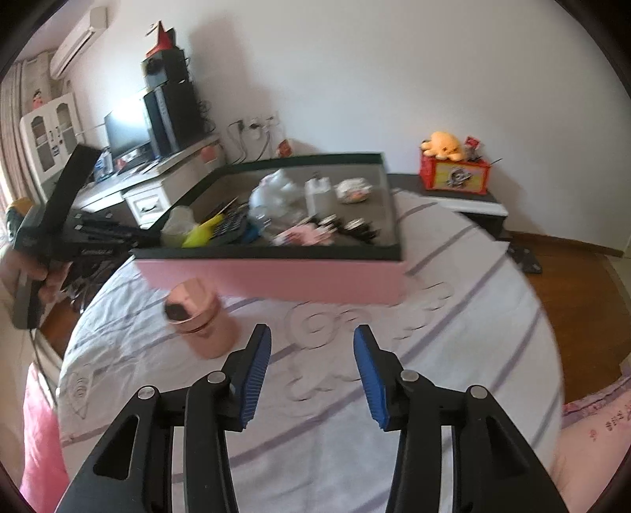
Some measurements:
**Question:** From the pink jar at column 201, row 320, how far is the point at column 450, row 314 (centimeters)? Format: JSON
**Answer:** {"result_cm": 18.9}

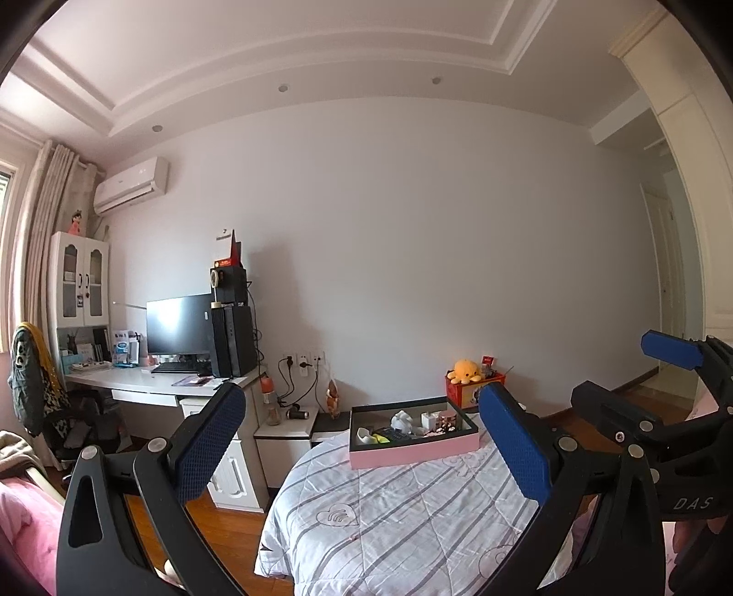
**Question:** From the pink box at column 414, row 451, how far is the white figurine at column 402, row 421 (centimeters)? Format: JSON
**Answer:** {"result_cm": 12.6}

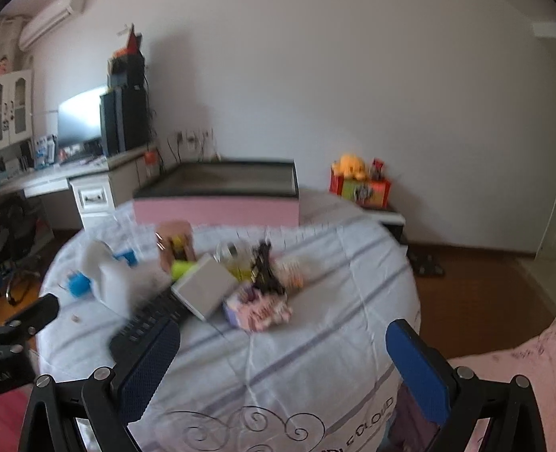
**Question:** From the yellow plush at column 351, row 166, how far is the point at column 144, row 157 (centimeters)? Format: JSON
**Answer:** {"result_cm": 111.2}

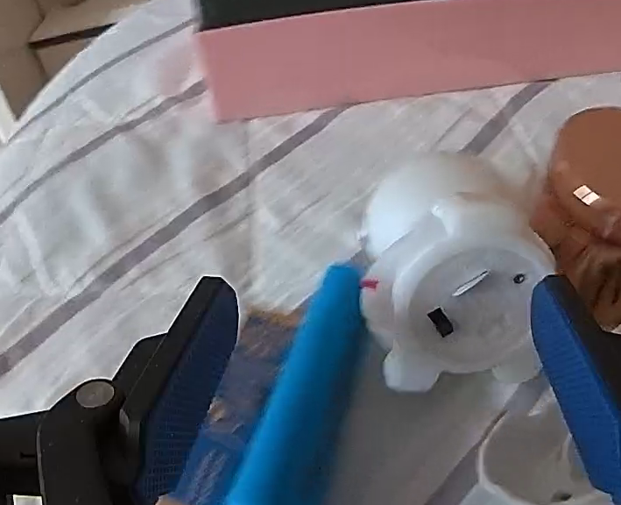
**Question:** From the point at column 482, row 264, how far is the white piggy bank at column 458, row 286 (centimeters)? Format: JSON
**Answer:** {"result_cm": 0.7}

